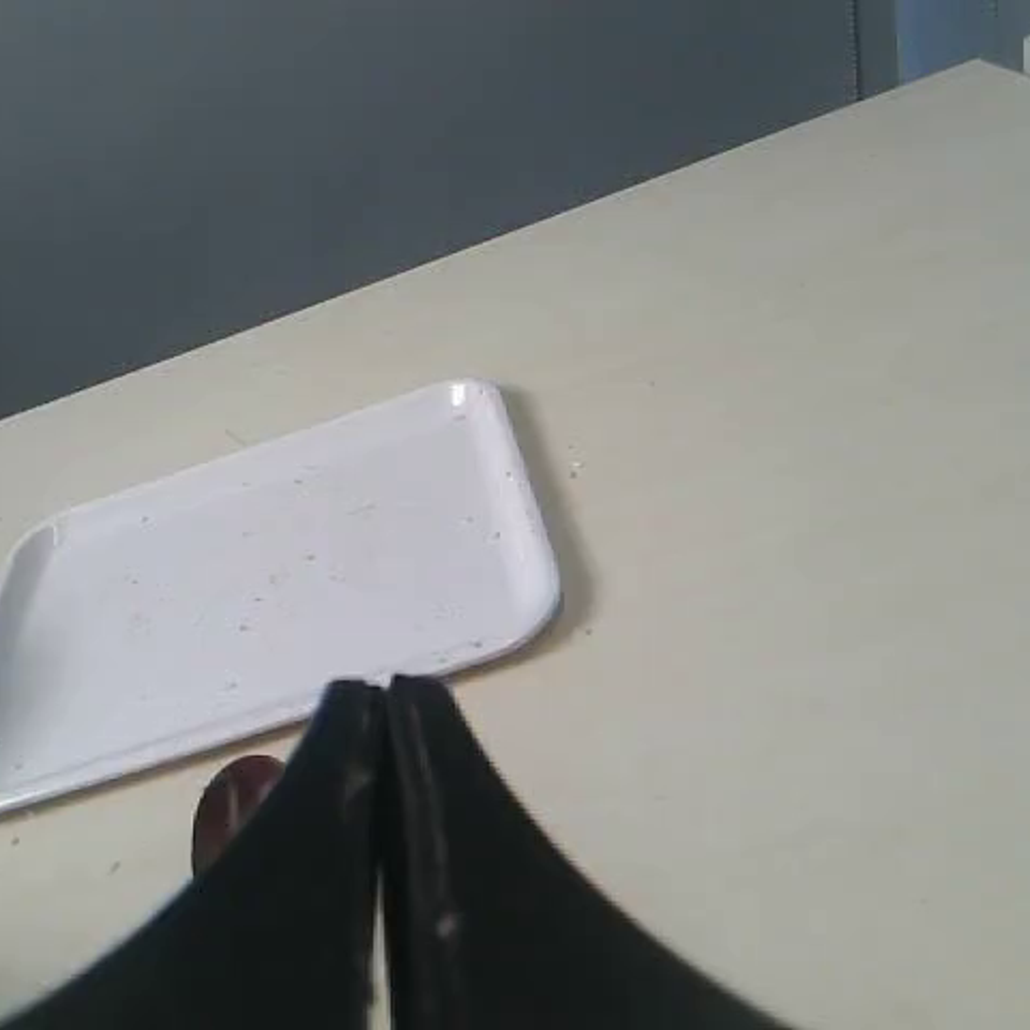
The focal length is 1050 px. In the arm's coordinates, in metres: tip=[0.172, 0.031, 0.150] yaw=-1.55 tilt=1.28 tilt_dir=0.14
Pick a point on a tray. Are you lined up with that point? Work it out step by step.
Tray: at (271, 591)
Spot straight below the gripper: below the image
Error right in the image ≈ -0.122 m
Error up in the image ≈ 0.242 m
Image right, in the arm's axes = (cos(yaw), sin(yaw)) = (cos(-1.55), sin(-1.55)) = (0.021, -1.000)
Image up, in the arm's axes = (-sin(yaw), cos(yaw)) = (1.000, 0.021)
Move = error right · image right + error up · image up = -0.122 · (0.021, -1.000) + 0.242 · (1.000, 0.021) = (0.239, 0.127) m
Target = tip + move = (0.172, 0.031) + (0.239, 0.127) = (0.411, 0.158) m
Distance to move = √(0.239² + 0.127²) = 0.271 m
Lined up (within 0.02 m)? 0.271 ≥ 0.02, so no
